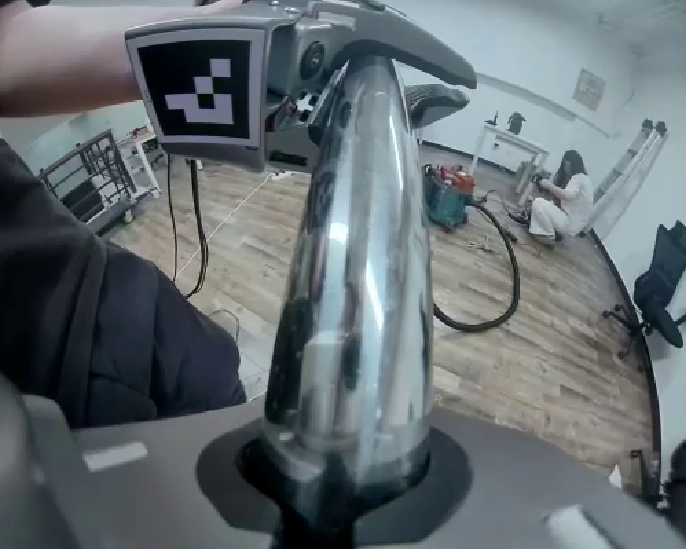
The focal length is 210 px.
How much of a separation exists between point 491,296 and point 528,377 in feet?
1.735

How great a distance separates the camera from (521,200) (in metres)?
2.075

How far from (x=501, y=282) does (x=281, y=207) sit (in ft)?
5.877

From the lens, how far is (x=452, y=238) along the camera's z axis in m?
1.519

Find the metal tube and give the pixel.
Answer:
[362,291]

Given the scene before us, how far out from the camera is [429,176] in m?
1.518

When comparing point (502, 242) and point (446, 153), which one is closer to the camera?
point (502, 242)

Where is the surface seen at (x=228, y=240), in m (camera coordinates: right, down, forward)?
(-0.835, -0.261, 1.419)

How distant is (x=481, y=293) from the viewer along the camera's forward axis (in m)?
1.159

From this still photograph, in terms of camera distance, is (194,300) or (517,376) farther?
(194,300)

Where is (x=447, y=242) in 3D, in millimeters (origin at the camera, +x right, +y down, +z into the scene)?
(787, -246, 1482)

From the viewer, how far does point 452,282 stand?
1.212 meters

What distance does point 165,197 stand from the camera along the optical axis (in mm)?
1952

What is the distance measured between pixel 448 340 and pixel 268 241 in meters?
1.273

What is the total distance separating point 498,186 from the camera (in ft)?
8.025

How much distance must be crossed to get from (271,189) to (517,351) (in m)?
2.340

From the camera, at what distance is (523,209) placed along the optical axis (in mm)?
1911
